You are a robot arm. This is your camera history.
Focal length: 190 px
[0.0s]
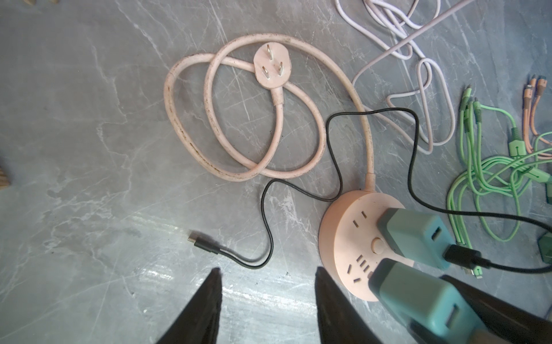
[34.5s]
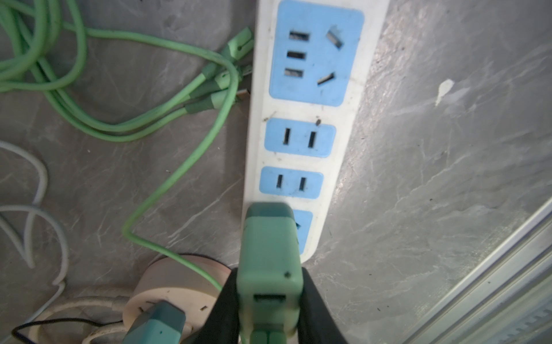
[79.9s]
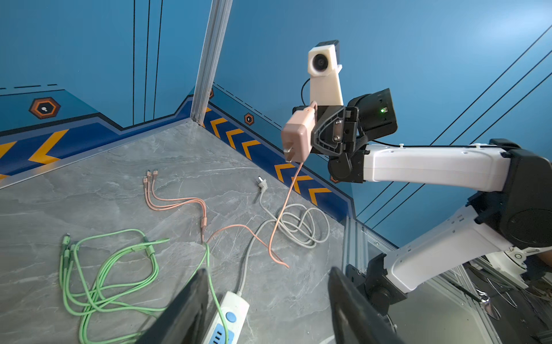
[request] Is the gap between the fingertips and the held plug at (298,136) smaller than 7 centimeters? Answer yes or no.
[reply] No
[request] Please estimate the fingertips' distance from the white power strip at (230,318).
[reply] 32.3 centimeters
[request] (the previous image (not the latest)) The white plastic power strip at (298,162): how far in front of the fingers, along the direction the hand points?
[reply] 2.4 centimeters
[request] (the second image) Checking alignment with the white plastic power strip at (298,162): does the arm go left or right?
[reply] Right
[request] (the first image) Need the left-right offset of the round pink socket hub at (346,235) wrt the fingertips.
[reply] Right 7.6 centimeters
